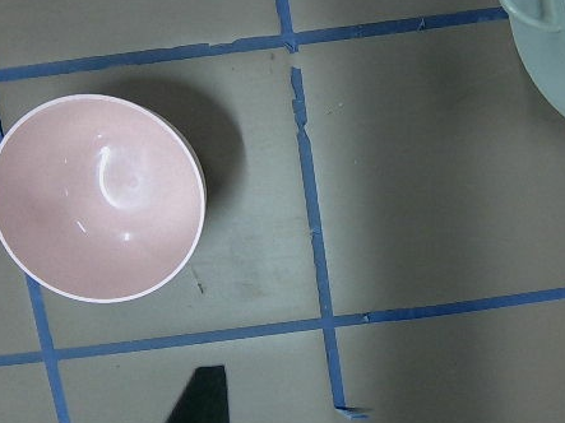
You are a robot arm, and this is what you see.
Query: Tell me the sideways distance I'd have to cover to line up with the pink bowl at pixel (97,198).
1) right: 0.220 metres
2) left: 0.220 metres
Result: 2
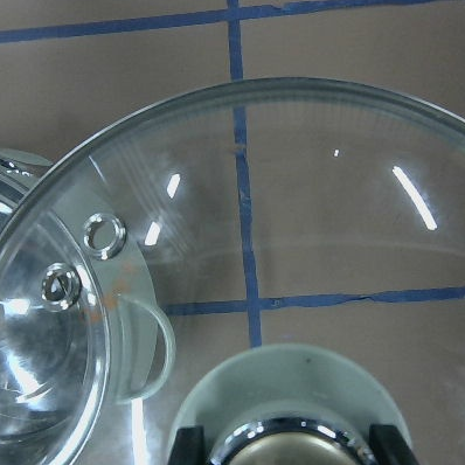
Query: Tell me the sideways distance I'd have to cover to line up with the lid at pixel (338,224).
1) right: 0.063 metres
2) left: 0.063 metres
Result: 1
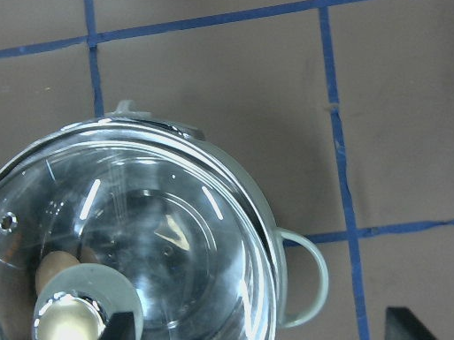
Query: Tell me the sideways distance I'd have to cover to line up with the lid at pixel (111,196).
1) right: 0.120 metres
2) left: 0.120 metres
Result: 2
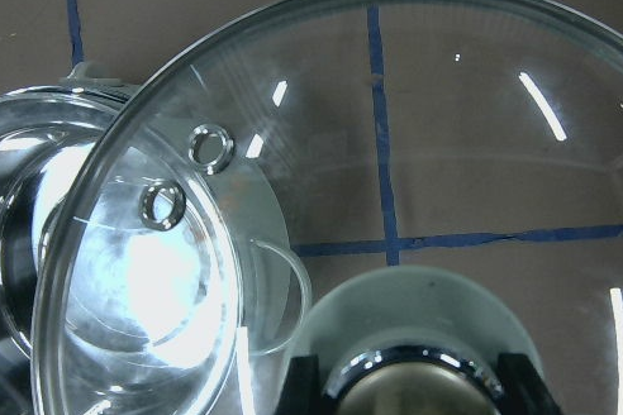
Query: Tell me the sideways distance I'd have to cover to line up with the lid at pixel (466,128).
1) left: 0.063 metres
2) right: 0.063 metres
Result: 2
